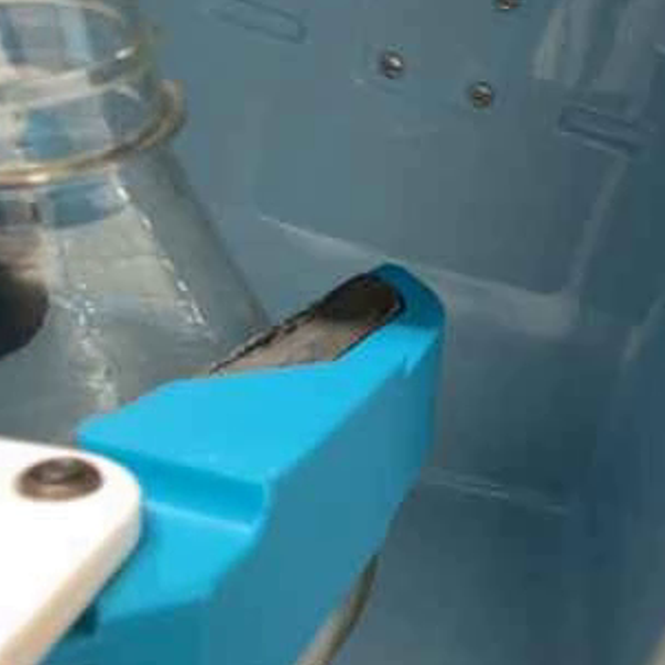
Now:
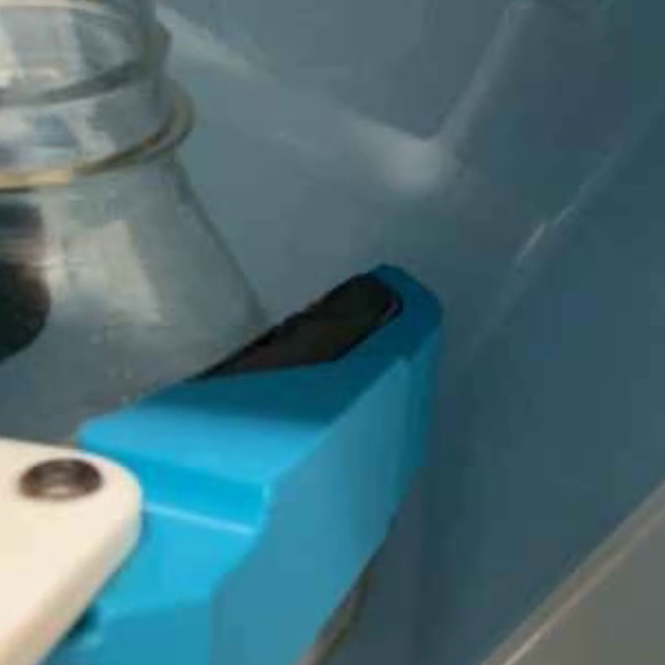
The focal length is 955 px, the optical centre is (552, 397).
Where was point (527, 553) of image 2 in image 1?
[664, 574]
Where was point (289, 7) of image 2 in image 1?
[413, 192]
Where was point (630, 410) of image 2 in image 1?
out of view
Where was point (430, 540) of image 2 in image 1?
[595, 602]
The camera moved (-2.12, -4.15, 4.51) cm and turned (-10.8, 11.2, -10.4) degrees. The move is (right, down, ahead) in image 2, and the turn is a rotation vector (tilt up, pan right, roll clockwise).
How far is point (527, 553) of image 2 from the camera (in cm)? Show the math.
Same point in image 1: (664, 574)
Lens distortion: small
Without the rotation = (664, 574) rotated by (10.8, -11.2, 10.4) degrees = (460, 392)
Parallax in y = 392 − 553 = -161 px
Pixels from centre = 392 − 397 = -5 px
Depth = (focal length × move down − pixels from centre × move ahead) / parallax = (955 × (-4.15) − (-5) × 4.51) / (-161) = (-3963.25 − (-22.55)) / (-161) = -3940.7 / (-161) = 24.5 cm
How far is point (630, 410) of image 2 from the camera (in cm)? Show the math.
Same point in image 1: out of view, so can't triangulate
Estimated depth ≈ 22.1 cm
